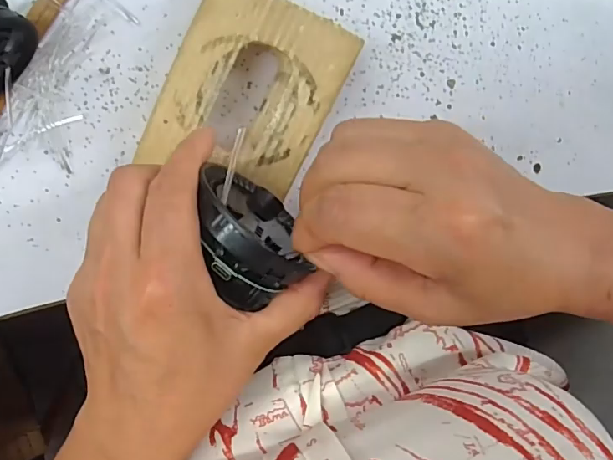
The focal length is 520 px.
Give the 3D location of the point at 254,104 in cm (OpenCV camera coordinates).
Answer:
(-2.9, -7.6, 30.1)

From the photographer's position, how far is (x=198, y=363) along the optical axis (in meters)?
0.196

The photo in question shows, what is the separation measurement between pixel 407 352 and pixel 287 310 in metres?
0.079

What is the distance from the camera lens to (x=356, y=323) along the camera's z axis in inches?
11.41

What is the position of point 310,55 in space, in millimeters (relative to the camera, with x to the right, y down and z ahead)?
(4, -92, 260)

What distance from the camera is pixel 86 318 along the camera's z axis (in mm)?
202

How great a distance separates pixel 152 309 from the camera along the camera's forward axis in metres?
0.184

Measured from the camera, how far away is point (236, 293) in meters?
0.213

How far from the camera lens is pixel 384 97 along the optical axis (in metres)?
0.317

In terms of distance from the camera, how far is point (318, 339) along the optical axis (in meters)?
0.283

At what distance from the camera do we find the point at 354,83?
0.311m

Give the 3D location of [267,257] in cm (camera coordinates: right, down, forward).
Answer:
(-1.5, 1.1, 20.2)

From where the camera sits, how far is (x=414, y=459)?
0.598 ft
